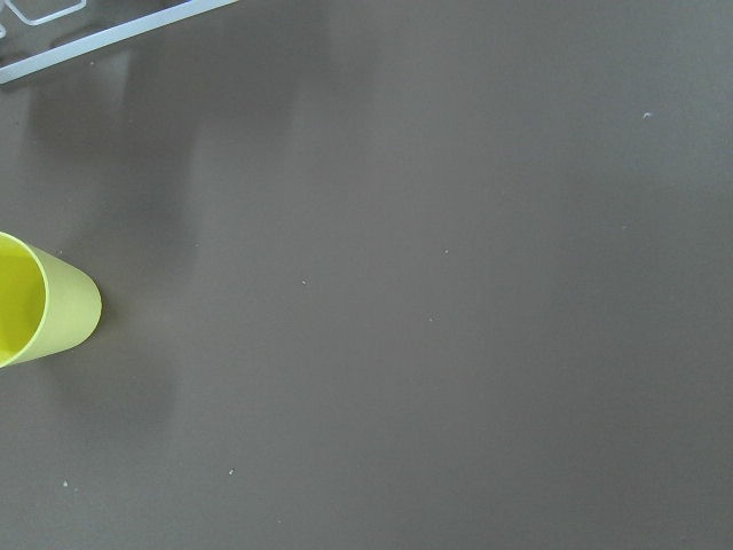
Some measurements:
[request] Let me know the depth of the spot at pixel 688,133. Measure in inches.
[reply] 15.0 in
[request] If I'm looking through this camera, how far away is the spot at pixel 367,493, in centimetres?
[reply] 34.9 cm
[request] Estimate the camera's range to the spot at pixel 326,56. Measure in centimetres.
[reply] 38.2 cm
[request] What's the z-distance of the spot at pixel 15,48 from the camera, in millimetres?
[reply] 379 mm
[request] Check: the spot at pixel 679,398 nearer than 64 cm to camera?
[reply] yep
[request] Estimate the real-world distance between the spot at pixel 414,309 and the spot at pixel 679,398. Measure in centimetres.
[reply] 18.9 cm
